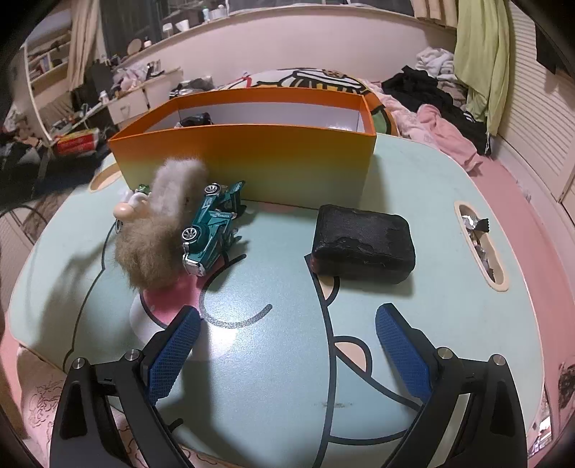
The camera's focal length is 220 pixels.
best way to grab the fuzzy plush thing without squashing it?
Close the jaws slowly around its body with light force, since it's soft and will compress.
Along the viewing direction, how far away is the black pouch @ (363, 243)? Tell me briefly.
Roughly 11.5 centimetres.
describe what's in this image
Two black gripper fingers reach over a pale tabletop with a fuzzy toy, a small toy car, a dark block-like item and an open box, with a cluttered room behind.
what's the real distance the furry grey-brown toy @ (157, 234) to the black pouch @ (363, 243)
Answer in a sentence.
It's about 11.9 centimetres.
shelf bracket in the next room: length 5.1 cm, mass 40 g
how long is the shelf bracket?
The shelf bracket is 5.1 cm long.
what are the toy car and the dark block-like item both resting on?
Both are on the pale green table with dark curved lines.
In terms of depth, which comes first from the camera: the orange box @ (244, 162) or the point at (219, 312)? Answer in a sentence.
That's the point at (219, 312).
